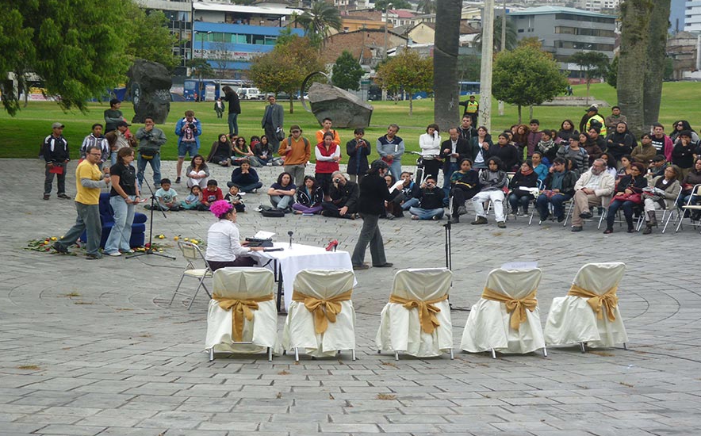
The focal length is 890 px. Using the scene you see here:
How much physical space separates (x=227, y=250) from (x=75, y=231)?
4.50 meters

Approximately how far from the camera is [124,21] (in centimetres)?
3343

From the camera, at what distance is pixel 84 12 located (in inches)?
1186

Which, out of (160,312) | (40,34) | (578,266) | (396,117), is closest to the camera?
(160,312)

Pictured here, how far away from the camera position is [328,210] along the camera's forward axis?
20.4 m

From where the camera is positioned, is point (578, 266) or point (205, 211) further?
point (205, 211)

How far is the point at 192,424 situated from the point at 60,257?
9412mm

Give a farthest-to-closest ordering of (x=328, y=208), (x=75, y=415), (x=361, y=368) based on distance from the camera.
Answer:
(x=328, y=208) → (x=361, y=368) → (x=75, y=415)

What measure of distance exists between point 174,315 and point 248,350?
2702mm

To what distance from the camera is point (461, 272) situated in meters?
14.8

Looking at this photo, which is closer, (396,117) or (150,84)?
(150,84)

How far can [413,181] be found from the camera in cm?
2211

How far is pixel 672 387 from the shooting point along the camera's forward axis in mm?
7888

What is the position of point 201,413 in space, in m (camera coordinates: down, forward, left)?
(1.49, 6.76, 1.13)

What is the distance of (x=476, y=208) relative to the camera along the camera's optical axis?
19609mm

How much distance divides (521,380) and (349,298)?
6.81ft

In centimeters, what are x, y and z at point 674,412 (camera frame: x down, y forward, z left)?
(153, 696, -255)

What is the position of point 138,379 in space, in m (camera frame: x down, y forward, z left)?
(1.44, 7.89, 1.89)

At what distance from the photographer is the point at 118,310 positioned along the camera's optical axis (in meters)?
11.7

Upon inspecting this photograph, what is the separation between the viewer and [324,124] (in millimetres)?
21904

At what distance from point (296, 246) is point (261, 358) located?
11.4ft

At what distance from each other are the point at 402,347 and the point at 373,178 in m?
5.79

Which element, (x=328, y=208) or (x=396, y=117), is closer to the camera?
(x=328, y=208)
